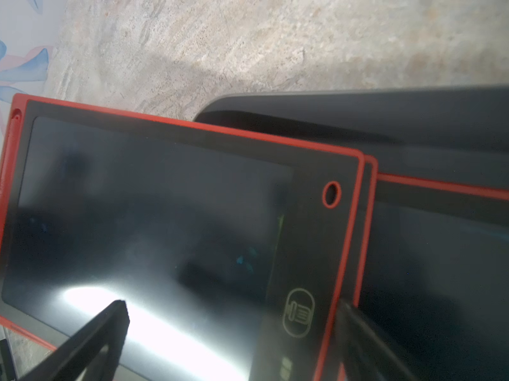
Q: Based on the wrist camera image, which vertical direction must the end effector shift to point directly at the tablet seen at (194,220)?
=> Up
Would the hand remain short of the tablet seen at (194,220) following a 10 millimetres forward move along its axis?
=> Yes
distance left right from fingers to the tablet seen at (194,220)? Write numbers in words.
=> Nineteen millimetres left
